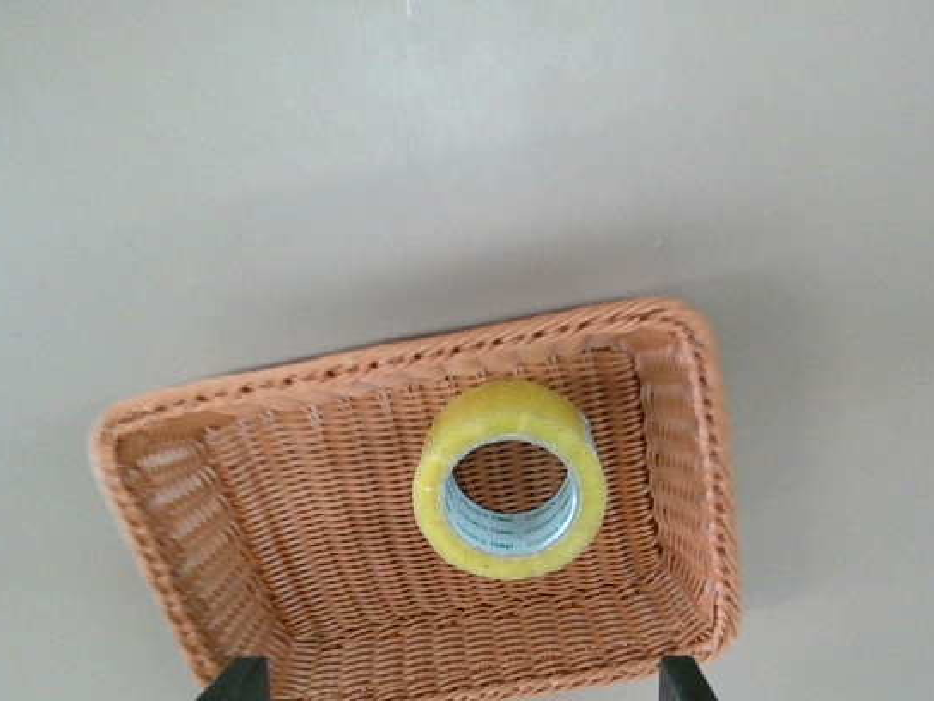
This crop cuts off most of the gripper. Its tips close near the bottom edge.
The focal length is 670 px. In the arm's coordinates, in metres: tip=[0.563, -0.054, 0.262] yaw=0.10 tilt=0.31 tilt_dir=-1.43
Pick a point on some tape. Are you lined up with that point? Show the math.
Tape: pixel (486, 542)
Spot straight below the gripper: (483, 368)
Gap right in the picture ≈ 0.000 m
Gap up in the picture ≈ -0.100 m
Picture right, in the arm's axes = (cos(yaw), sin(yaw)) = (cos(0.10), sin(0.10)) = (0.995, 0.100)
Picture up, in the arm's axes = (-sin(yaw), cos(yaw)) = (-0.100, 0.995)
Move = gap right × picture right + gap up × picture up = 0.000 × (0.995, 0.100) + (-0.100) × (-0.100, 0.995) = (0.010, -0.100) m
Goal = tip + move = (0.563, -0.054) + (0.010, -0.100) = (0.573, -0.154) m
Length of the move = √(0.010² + (-0.100)²) = 0.100 m
Lined up (within 0.02 m)? 0.100 ≥ 0.02, so no
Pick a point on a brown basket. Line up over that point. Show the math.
Brown basket: pixel (256, 485)
Spot straight below the gripper: (483, 368)
Gap right in the picture ≈ -0.147 m
Gap up in the picture ≈ -0.079 m
Picture right, in the arm's axes = (cos(yaw), sin(yaw)) = (cos(0.10), sin(0.10)) = (0.995, 0.100)
Picture up, in the arm's axes = (-sin(yaw), cos(yaw)) = (-0.100, 0.995)
Move = gap right × picture right + gap up × picture up = -0.147 × (0.995, 0.100) + (-0.079) × (-0.100, 0.995) = (-0.138, -0.093) m
Goal = tip + move = (0.563, -0.054) + (-0.138, -0.093) = (0.425, -0.147) m
Length of the move = √((-0.138)² + (-0.093)²) = 0.166 m
Lined up already (within 0.02 m)? 0.166 ≥ 0.02, so no
